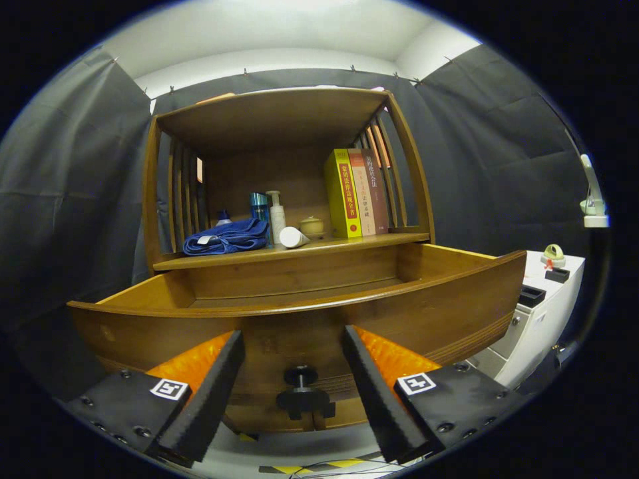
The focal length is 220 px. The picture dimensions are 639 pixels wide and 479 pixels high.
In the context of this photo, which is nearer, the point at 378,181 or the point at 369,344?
the point at 369,344

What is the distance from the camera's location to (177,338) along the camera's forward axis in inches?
4.92

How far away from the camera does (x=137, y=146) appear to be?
0.765 m

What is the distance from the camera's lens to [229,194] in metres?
0.667

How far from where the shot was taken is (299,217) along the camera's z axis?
2.292 ft

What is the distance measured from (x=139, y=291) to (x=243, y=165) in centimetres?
58.2

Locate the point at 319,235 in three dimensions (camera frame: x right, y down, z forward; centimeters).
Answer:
(0.2, -1.4, 63.1)

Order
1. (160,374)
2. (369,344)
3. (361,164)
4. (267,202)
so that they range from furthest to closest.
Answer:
(267,202), (361,164), (369,344), (160,374)

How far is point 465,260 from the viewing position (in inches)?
10.05

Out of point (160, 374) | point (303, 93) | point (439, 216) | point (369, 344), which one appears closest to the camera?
point (160, 374)

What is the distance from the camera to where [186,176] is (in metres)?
0.494

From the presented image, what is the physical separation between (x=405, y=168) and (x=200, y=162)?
2.986ft

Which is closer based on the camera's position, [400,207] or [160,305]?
[160,305]

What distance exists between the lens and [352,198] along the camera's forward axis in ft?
1.803

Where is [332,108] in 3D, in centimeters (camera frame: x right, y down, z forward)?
(4.5, -38.0, 45.5)

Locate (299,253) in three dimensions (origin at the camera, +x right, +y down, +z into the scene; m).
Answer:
(-0.031, 0.025, 0.350)

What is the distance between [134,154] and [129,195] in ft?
0.975

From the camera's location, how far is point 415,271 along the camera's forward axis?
41.0 centimetres

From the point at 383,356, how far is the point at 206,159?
779mm

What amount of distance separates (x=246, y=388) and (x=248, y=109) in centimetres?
57.2

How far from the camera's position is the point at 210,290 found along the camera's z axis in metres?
0.434

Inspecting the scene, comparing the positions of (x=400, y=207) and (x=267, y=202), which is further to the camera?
(x=267, y=202)

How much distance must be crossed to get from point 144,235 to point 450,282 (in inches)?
18.24
